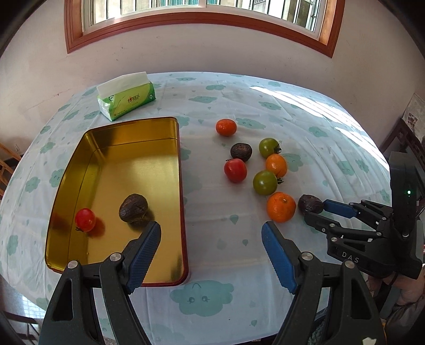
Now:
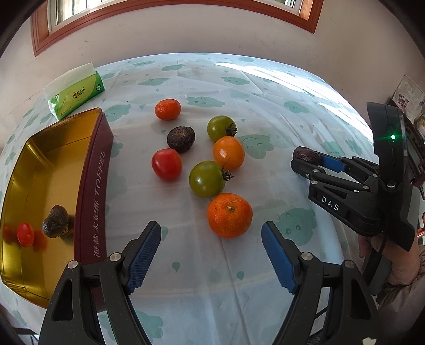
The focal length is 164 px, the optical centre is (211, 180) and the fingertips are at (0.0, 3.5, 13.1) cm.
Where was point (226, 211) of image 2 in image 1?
[282, 202]
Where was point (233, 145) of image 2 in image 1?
[280, 160]
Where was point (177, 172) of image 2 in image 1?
[243, 177]
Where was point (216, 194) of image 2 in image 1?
[272, 193]
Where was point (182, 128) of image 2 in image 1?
[243, 144]
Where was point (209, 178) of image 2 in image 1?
[269, 181]
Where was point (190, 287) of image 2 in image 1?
[255, 258]
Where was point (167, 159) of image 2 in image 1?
[237, 166]
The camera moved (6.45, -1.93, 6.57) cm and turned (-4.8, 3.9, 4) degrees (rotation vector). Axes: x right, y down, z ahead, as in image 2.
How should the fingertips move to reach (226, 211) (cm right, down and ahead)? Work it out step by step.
Same point in image 1: (282, 202)
Lens distortion: too large to triangulate
Depth ~ 13.1 cm
Right of the camera = (x - centre x) * depth / focal length = (226 - 211) * 13.1 / 164 = 1.2 cm
Down from the camera = (y - centre y) * depth / focal length = (211 - 180) * 13.1 / 164 = 2.5 cm
From the fingertips = (right, down, depth) - fingertips = (1.2, 2.5, 13.1) - (0.0, 3.5, 13.1) = (1.2, -1.0, 0.0) cm
Between the fingers? yes
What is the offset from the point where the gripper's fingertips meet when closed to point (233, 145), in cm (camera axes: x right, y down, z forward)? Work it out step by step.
Same point in image 1: (280, 160)
Lens distortion: too large to triangulate
Depth ~ 17.3 cm
Right of the camera = (x - centre x) * depth / focal length = (233 - 211) * 17.3 / 164 = 2.3 cm
Down from the camera = (y - centre y) * depth / focal length = (145 - 180) * 17.3 / 164 = -3.7 cm
From the fingertips = (right, down, depth) - fingertips = (2.3, -3.7, 17.3) - (0.0, 3.5, 13.1) = (2.3, -7.2, 4.2) cm
Between the fingers? no
